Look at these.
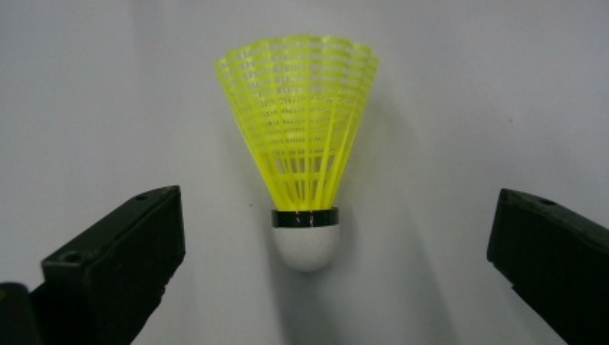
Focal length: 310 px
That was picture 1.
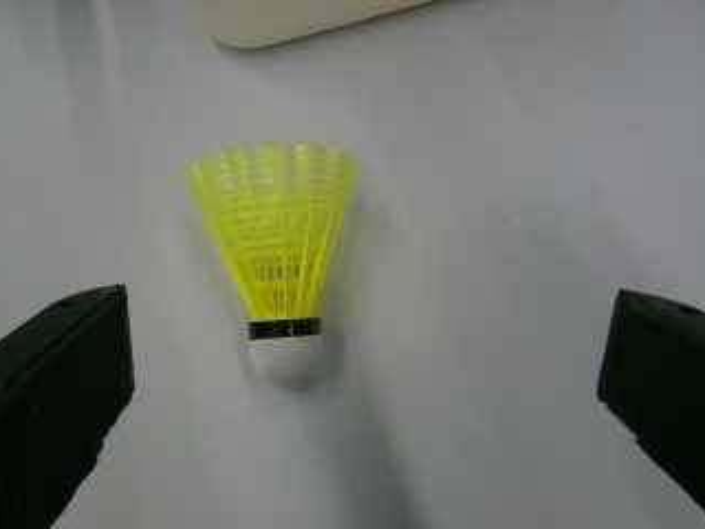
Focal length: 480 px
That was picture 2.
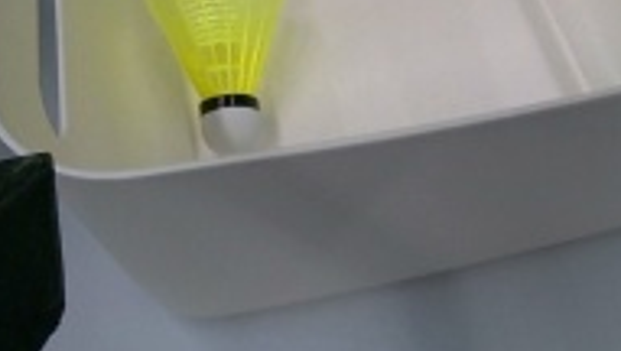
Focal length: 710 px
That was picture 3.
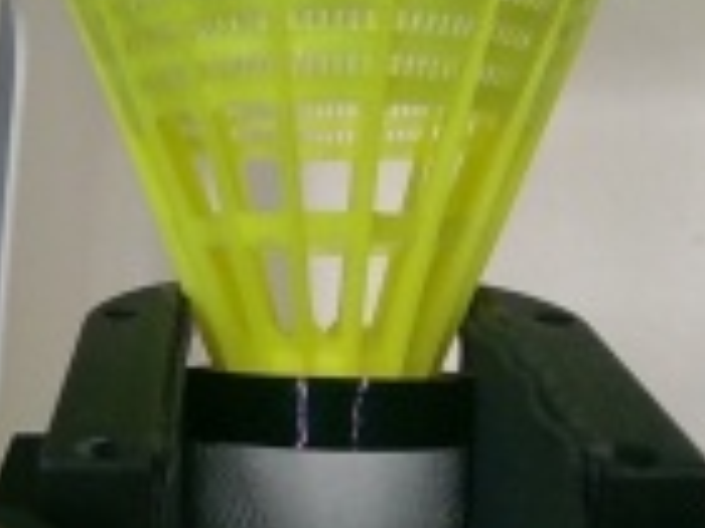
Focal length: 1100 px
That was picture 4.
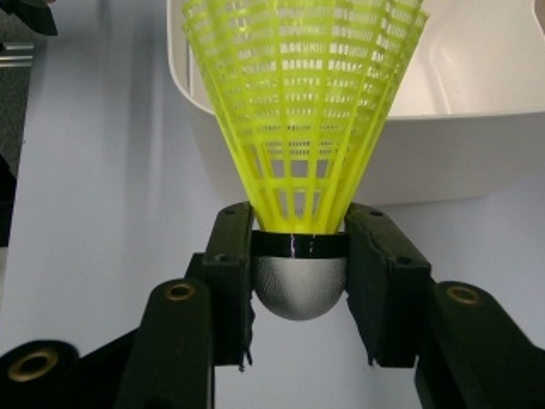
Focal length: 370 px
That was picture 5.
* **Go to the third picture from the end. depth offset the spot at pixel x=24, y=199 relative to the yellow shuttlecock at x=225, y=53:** -22.6 cm
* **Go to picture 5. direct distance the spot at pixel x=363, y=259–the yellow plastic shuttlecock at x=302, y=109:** 3.6 cm
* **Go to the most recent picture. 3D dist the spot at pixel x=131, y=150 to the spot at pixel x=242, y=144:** 25.7 cm
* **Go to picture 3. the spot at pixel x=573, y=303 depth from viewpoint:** 29.5 cm
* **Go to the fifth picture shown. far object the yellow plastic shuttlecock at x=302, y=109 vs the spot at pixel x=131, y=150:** the spot at pixel x=131, y=150
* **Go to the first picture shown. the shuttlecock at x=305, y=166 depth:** 11.2 cm
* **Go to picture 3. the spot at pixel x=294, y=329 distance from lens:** 29.2 cm
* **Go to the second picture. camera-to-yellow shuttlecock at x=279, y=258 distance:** 16.0 cm
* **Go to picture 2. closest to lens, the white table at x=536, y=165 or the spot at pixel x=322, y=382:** the spot at pixel x=322, y=382
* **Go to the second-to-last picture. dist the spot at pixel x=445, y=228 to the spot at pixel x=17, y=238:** 12.8 cm
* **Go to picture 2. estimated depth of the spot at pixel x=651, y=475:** 17.1 cm
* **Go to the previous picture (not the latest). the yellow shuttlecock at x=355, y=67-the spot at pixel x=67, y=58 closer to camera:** the yellow shuttlecock at x=355, y=67
